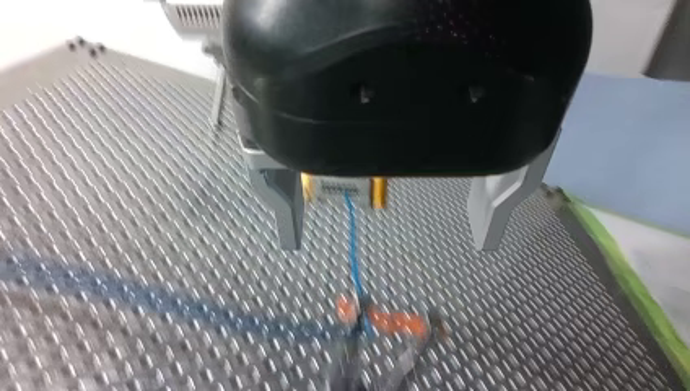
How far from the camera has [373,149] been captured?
0.293 ft

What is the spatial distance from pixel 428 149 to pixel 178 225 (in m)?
0.41

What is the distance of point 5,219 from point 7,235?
0.02 metres

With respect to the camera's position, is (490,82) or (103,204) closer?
(490,82)

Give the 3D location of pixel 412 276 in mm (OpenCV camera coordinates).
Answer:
(65, 71, 505)

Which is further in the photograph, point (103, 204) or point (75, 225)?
point (103, 204)

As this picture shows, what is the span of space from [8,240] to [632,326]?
2.011ft

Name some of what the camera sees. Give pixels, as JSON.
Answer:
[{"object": "connector", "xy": [342, 191]}]

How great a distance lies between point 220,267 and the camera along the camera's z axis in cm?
42.6

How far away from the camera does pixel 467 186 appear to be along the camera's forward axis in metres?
0.76

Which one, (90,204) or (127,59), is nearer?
(90,204)

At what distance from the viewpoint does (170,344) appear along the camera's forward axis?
34.5 centimetres

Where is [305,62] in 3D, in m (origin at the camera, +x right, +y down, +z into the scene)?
(-0.007, -0.022, 0.077)

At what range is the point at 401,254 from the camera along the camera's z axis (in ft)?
1.75

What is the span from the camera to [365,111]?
0.08 m

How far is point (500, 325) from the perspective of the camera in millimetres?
483

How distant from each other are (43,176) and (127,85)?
26.2 centimetres

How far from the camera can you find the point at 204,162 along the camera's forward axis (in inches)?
22.38
